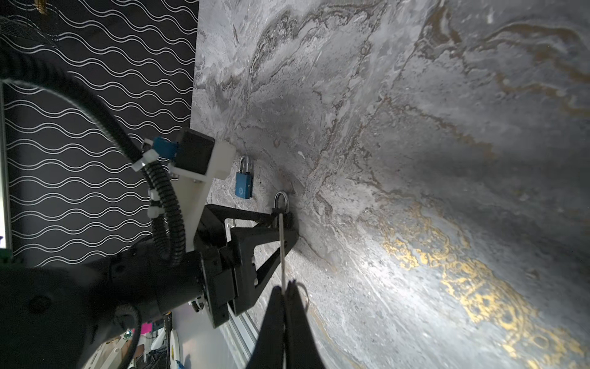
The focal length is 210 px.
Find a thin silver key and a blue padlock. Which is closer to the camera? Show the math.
Thin silver key: pixel (282, 252), depth ≈ 19.9 cm
Blue padlock: pixel (244, 185), depth ≈ 30.9 cm
Comparison: 19.9 < 30.9
Closer: thin silver key
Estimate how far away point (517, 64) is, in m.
0.10
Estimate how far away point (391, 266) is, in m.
0.15
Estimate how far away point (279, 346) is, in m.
0.06
